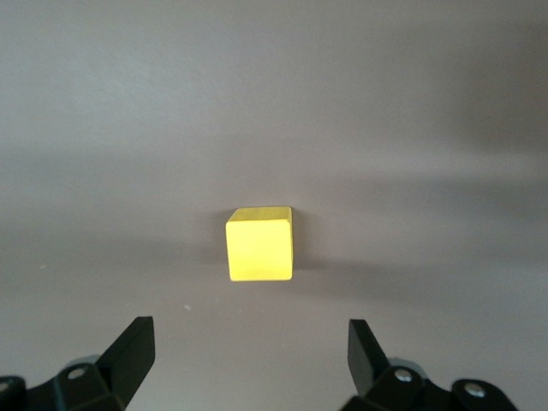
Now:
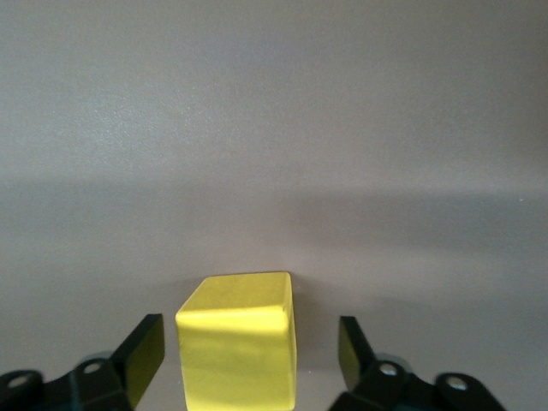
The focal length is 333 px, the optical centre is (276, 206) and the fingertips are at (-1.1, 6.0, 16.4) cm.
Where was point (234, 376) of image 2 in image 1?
[258, 258]
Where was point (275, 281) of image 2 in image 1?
[282, 209]
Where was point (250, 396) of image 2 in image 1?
[267, 269]
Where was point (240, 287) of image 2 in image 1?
[261, 212]
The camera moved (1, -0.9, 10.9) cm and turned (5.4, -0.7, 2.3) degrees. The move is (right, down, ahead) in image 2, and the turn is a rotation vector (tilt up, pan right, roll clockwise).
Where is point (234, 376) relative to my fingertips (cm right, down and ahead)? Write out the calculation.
In image 1: (258, 258)
Lens distortion: small
Corrected for the turn = (258, 258) rotated by (-5.4, 0.7, -2.3) degrees = (265, 291)
Disparity in y = 291 − 376 = -85 px
Pixels from centre = 291 − 206 = 85 px
Depth = (focal length × move down − pixels from centre × move ahead) / disparity = (333 × (-0.9) − 85 × 10.9) / (-85) = (-299.7 − 926.5) / (-85) = -1226.2 / (-85) = 14.4 cm
Right of the camera = (x − centre x) × depth / focal length = (234 − 276) × 14.4 / 333 = -1.8 cm
Down from the camera = (y − centre y) × depth / focal length = (376 − 206) × 14.4 / 333 = 7.4 cm
From the fingertips = (right, down, depth) − fingertips = (-1.8, 7.4, 14.4) − (-1.1, 6.0, 16.4) = (-0.7, 1.4, -2.0) cm
Is that point where the fingertips would close? maybe
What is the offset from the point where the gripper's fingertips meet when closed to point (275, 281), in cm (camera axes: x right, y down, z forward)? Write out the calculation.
In image 1: (282, 209)
Lens distortion: small
Corrected for the turn = (282, 209) rotated by (-5.4, 0.7, -2.3) degrees = (287, 240)
Disparity in y = 240 − 281 = -41 px
Pixels from centre = 240 − 206 = 34 px
Depth = (focal length × move down − pixels from centre × move ahead) / disparity = (333 × (-0.9) − 34 × 10.9) / (-41) = (-299.7 − 370.6) / (-41) = -670.3 / (-41) = 16.3 cm
Right of the camera = (x − centre x) × depth / focal length = (275 − 276) × 16.3 / 333 = 0.0 cm
Down from the camera = (y − centre y) × depth / focal length = (281 − 206) × 16.3 / 333 = 3.7 cm
From the fingertips = (right, down, depth) − fingertips = (0.0, 3.7, 16.3) − (-1.1, 6.0, 16.4) = (1.1, -2.3, -0.1) cm
Is that point where the fingertips would close? no
